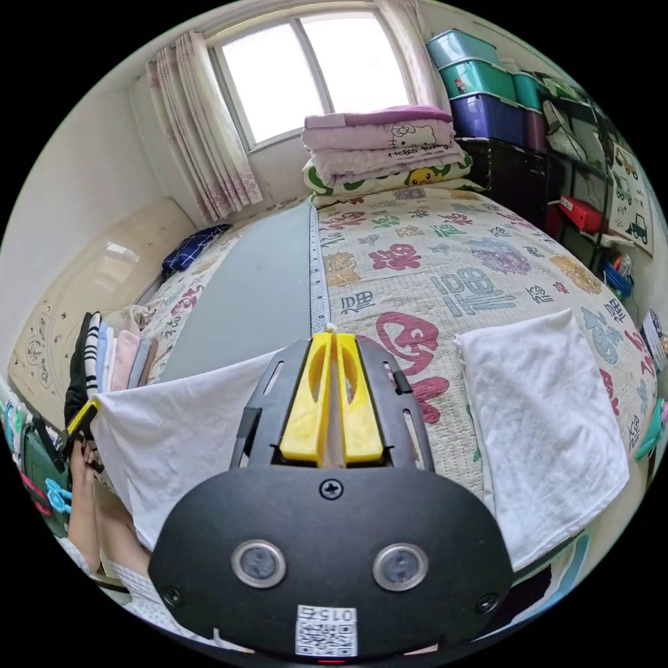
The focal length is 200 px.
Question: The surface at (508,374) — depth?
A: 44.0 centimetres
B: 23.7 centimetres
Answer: B: 23.7 centimetres

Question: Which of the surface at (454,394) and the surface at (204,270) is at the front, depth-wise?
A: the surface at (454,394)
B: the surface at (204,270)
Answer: A: the surface at (454,394)

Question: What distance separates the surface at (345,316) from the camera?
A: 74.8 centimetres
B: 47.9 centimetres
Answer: B: 47.9 centimetres

